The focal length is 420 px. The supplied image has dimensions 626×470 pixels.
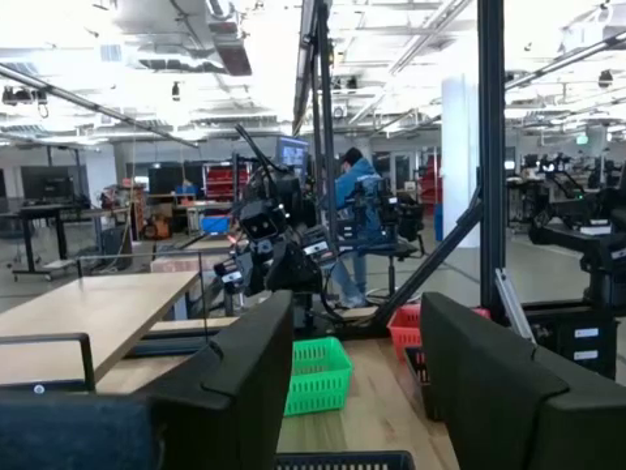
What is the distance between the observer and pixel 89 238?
4.205 meters

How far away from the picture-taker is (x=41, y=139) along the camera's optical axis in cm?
428.8

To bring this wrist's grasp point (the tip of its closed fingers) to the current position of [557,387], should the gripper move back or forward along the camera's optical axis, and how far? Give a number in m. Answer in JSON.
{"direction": "back", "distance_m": 0.049}

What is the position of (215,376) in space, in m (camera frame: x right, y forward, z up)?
(-0.014, 0.063, -0.021)

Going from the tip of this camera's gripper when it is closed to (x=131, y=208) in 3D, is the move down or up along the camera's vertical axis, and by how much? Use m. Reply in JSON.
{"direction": "up", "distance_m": 0.279}

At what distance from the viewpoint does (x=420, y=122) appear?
437.2 centimetres

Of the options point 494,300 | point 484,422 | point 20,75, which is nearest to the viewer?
point 484,422

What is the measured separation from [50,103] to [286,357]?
5038 mm

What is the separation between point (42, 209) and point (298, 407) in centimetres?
447.8

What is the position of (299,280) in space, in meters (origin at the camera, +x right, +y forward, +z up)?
(-0.021, 0.677, -0.072)

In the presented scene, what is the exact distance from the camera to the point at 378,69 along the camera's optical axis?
168.96 inches

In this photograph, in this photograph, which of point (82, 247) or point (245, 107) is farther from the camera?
point (245, 107)

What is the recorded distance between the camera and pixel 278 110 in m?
4.453

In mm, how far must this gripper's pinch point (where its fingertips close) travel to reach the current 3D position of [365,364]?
560

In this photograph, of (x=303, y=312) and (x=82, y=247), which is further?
(x=82, y=247)

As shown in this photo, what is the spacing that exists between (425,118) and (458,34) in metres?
0.876

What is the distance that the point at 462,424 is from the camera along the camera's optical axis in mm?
81

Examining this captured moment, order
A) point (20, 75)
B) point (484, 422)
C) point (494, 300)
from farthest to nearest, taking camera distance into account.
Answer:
point (20, 75)
point (494, 300)
point (484, 422)

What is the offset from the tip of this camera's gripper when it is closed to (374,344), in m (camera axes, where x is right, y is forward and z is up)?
(0.093, 0.607, -0.166)

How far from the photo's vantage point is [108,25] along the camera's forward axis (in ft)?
11.592

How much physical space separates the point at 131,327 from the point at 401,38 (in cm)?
401.5

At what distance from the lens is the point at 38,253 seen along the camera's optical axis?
414.2 centimetres

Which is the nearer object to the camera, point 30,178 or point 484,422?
point 484,422

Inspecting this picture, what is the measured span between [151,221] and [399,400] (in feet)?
13.483

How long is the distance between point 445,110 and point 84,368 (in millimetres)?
4147

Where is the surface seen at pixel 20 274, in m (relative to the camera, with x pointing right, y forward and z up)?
(-2.637, 3.858, -0.359)

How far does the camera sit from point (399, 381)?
578 millimetres
